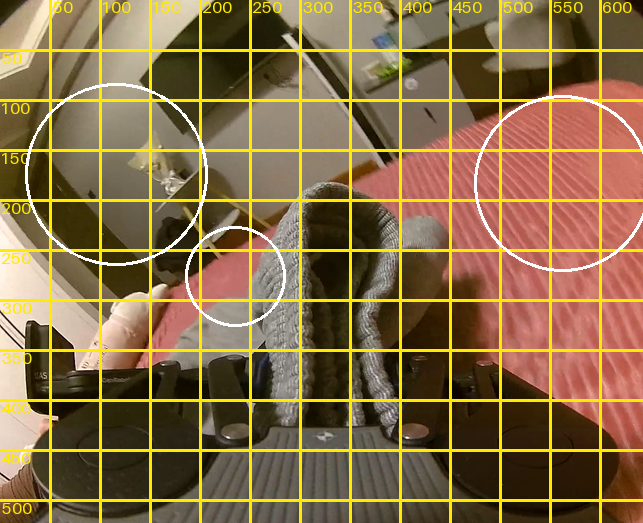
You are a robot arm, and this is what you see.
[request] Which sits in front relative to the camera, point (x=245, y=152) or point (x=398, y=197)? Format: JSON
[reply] {"answer": "point (x=398, y=197)"}
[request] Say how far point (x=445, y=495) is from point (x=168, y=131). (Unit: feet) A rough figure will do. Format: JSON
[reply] {"answer_ft": 8}
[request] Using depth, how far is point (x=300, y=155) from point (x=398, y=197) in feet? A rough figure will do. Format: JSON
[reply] {"answer_ft": 5}
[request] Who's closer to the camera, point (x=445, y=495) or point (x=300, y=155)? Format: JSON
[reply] {"answer": "point (x=445, y=495)"}
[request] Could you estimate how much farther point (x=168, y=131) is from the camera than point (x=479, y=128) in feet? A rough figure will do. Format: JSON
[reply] {"answer_ft": 4}
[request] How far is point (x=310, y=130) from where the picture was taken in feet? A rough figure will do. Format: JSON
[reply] {"answer_ft": 6}
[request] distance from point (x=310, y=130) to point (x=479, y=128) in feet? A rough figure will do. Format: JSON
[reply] {"answer_ft": 5}
